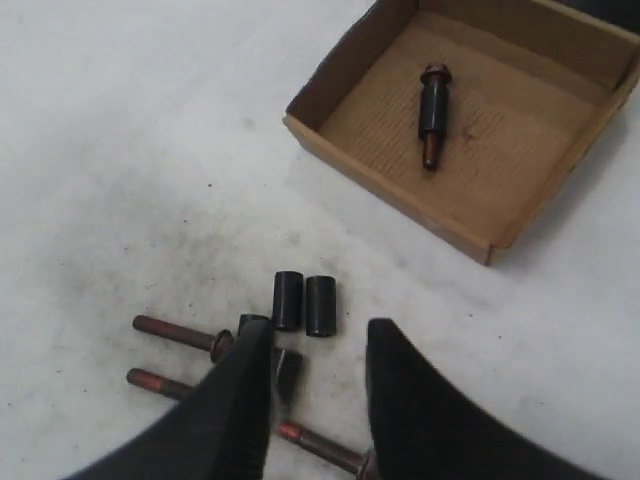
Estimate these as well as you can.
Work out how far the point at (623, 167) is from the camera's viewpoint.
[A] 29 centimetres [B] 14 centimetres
A
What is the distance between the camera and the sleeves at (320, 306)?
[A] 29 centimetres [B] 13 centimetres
A
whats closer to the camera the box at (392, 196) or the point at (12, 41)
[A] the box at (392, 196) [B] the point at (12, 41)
A
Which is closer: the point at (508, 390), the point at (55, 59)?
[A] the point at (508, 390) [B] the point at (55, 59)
A
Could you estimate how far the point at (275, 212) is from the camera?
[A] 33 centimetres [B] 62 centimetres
A
